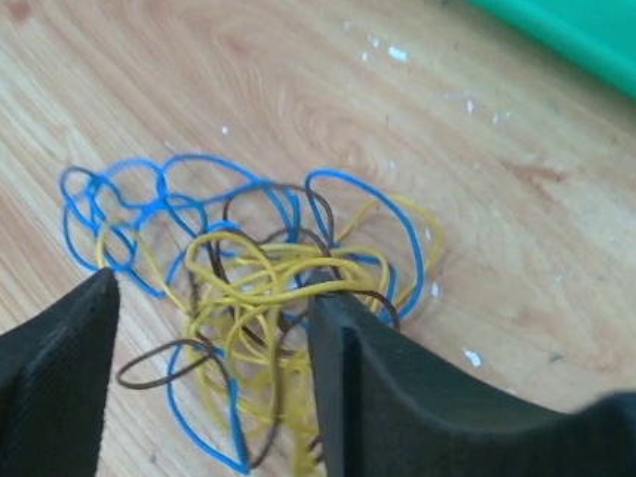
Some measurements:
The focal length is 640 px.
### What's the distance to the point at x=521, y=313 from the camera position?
23.0cm.

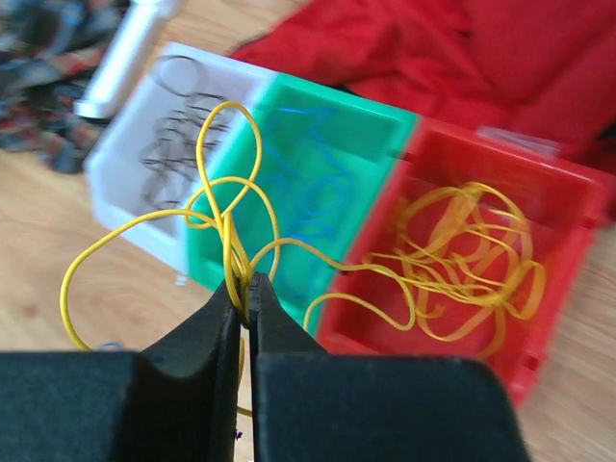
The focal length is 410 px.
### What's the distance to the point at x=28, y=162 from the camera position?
47.2cm.

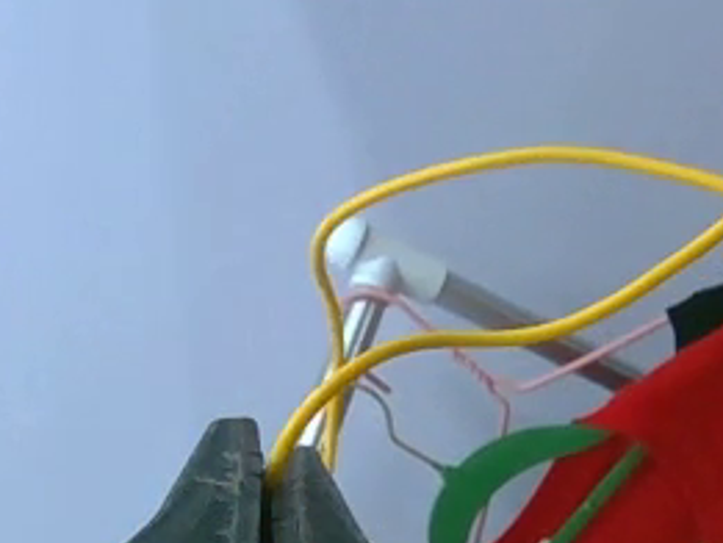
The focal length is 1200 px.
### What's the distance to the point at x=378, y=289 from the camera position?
62.7cm.

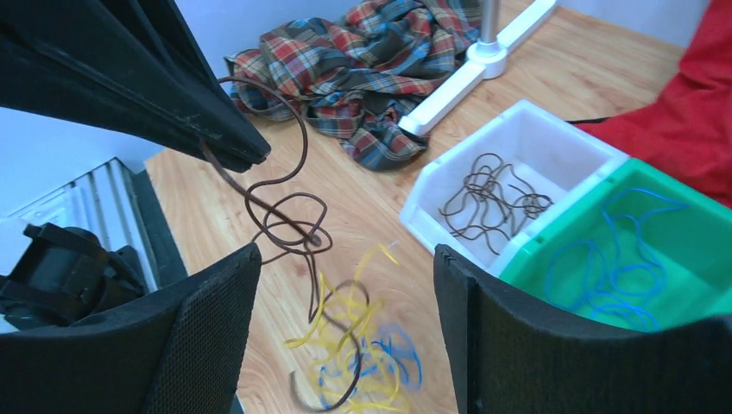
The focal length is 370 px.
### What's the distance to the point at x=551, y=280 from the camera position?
35.5cm.

